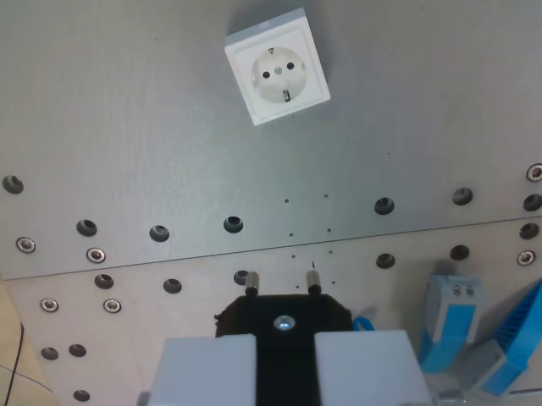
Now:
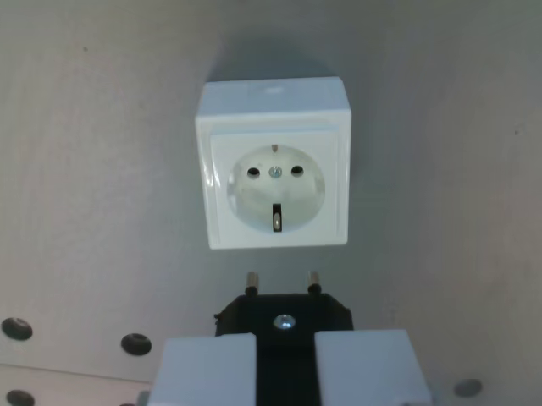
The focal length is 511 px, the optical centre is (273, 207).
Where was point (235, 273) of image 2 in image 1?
[278, 156]
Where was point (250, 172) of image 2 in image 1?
[264, 75]
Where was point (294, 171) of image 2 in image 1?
[289, 67]
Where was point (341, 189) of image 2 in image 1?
[315, 63]
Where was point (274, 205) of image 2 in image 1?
[283, 91]
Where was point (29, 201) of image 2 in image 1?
[146, 142]
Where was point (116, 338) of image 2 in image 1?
[218, 224]
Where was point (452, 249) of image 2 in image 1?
[412, 98]
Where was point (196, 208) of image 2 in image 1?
[243, 118]
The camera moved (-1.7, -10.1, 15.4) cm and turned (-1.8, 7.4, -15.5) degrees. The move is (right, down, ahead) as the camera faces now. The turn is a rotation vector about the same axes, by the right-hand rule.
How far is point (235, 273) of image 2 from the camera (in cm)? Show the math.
Match in image 1: (278, 156)
Lens distortion: small
Without the rotation = (278, 156) rotated by (1.8, -7.4, 15.5) degrees = (228, 134)
Shift in y = 134 - 273 = -139 px
Pixels from centre = 134 - 207 = -73 px
Depth = (focal length * move down - pixels from centre * move ahead) / shift = (511 * (-10.1) - (-73) * 15.4) / (-139) = (-5161.1 - (-1124.2)) / (-139) = -4036.9 / (-139) = 29.0 cm
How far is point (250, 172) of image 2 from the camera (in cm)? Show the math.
Match in image 1: (264, 75)
Lens distortion: small
Without the rotation = (264, 75) rotated by (1.8, -7.4, 15.5) degrees = (236, 51)
Shift in y = 51 - 172 = -121 px
Pixels from centre = 51 - 207 = -156 px
Depth = (focal length * move down - pixels from centre * move ahead) / shift = (511 * (-10.1) - (-156) * 15.4) / (-121) = (-5161.1 - (-2402.4)) / (-121) = -2758.7 / (-121) = 22.8 cm
